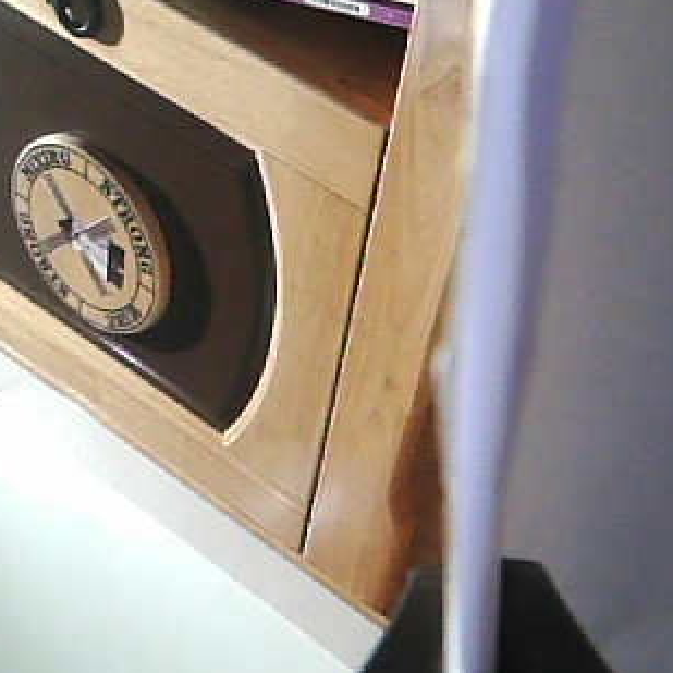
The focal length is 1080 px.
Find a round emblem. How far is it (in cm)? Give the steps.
Position in the image: (88, 227)
Endpoints: (44, 138), (140, 331)
Apparent size = sqrt((140 - 44)**2 + (331 - 138)**2) = 216 px
True size ~ 15.6 cm
Depth = focal length * true size / apparent size = 1080 * 15.6 / 216 = 78.0 cm
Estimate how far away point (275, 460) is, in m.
0.838
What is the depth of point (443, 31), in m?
0.577
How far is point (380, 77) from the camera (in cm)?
65.3
